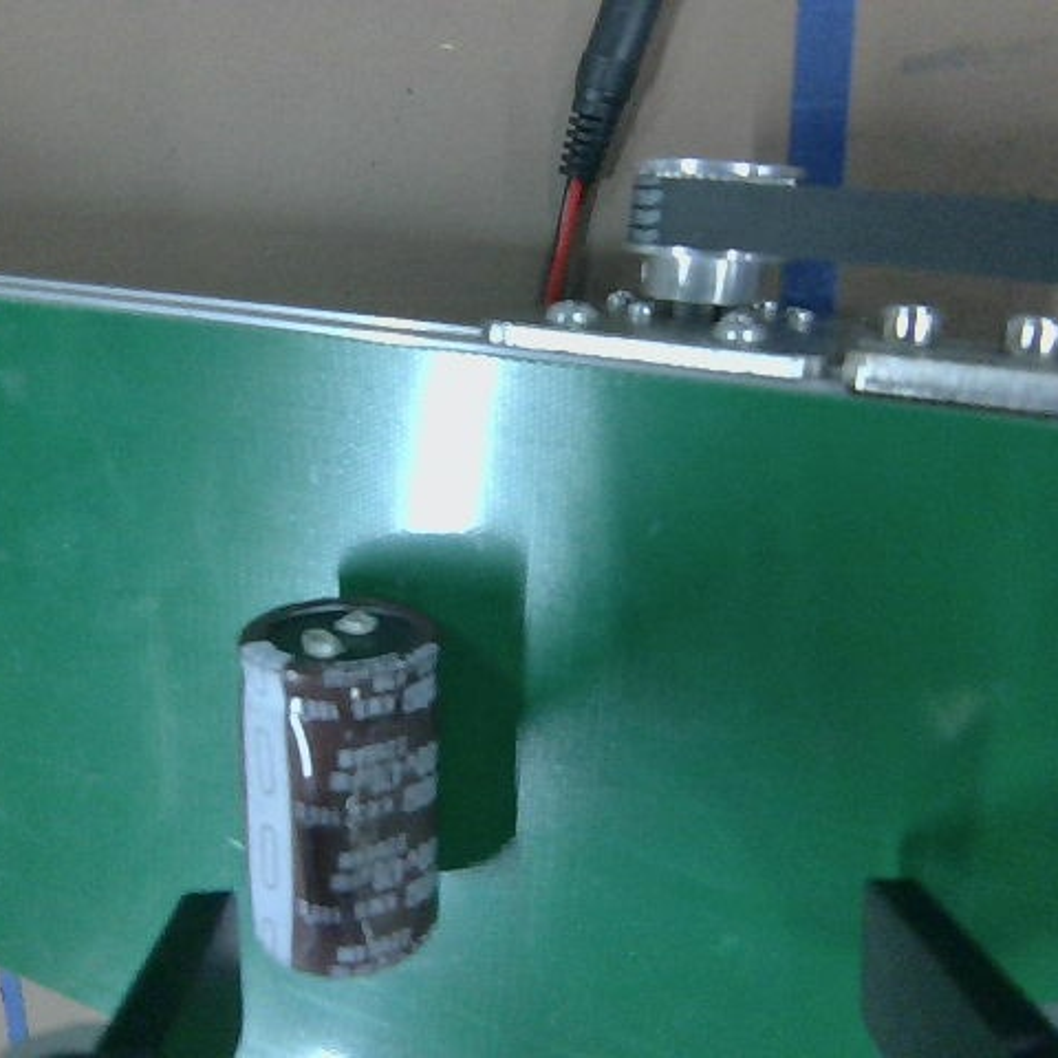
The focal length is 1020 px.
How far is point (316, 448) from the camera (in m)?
0.17
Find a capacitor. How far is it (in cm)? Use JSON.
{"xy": [338, 671], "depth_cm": 14.2}
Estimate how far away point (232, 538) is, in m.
0.18
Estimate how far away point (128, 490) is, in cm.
18.5
